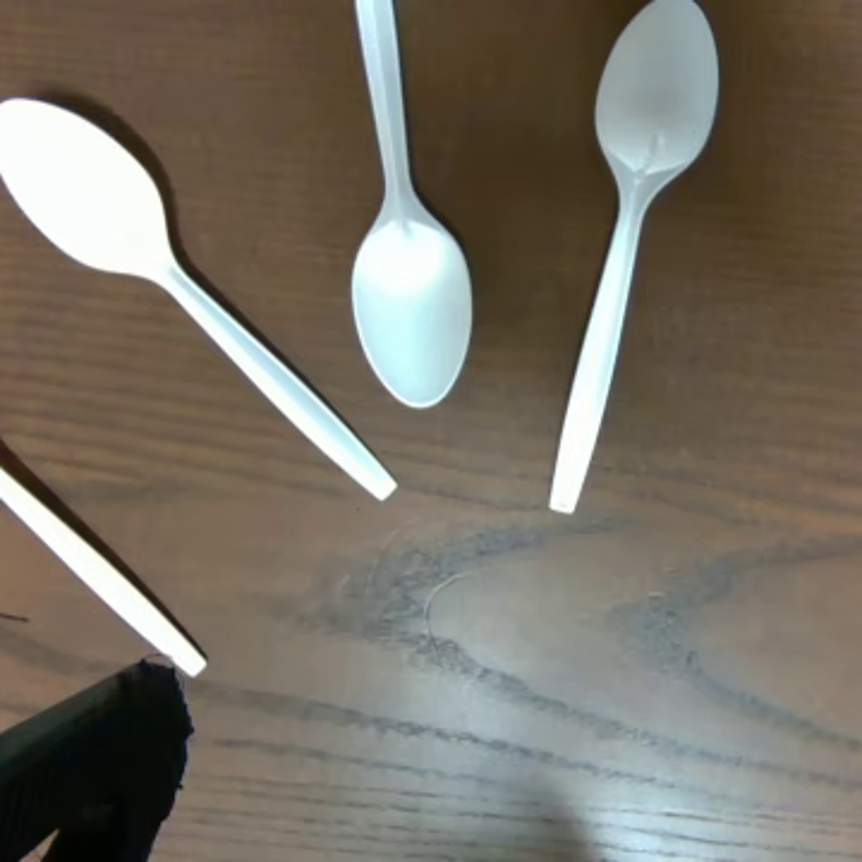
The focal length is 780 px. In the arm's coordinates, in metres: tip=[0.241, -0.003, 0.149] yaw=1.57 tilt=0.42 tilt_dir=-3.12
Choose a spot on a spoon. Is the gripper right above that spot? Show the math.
Spoon: pixel (80, 183)
Where the gripper would land: (543, 518)
Error right in the image: about -0.148 m
Error up in the image: about 0.107 m
Image right, in the arm's axes = (cos(yaw), sin(yaw)) = (cos(1.57), sin(1.57)) = (0.001, 1.000)
Image up, in the arm's axes = (-sin(yaw), cos(yaw)) = (-1.000, 0.001)
Move = error right * image right + error up * image up = -0.148 * (0.001, 1.000) + 0.107 * (-1.000, 0.001) = (-0.107, -0.148) m
New position = tip + move = (0.241, -0.003) + (-0.107, -0.148) = (0.134, -0.151) m
Length of the move = sqrt((-0.107)^2 + (-0.148)^2) = 0.183 m
Lined up (within 0.02 m)? 0.183 >= 0.02, so no
